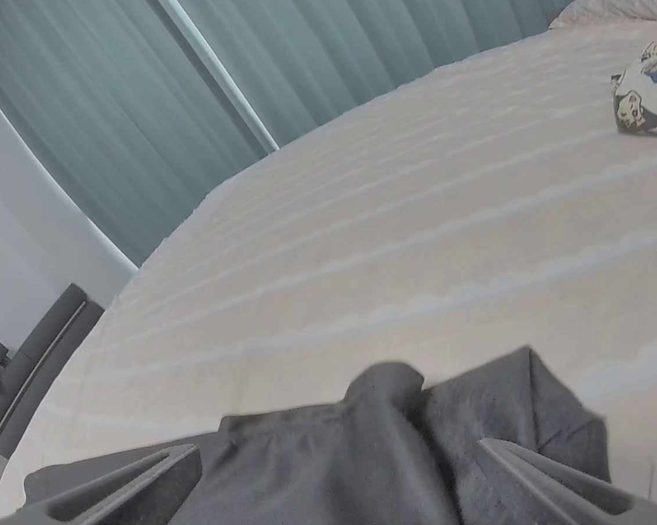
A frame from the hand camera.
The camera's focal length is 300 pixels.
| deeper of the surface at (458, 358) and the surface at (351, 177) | the surface at (351, 177) |
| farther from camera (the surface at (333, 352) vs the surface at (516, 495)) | the surface at (333, 352) |
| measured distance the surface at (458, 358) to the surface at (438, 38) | 148.8 cm |
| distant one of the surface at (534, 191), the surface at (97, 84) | the surface at (97, 84) |
